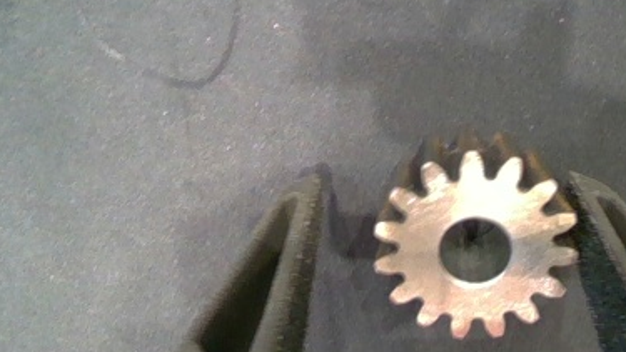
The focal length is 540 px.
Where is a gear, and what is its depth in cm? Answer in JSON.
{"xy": [474, 204], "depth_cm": 10.4}
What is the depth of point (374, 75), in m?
0.125
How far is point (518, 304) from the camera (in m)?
0.114
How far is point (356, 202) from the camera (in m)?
0.136
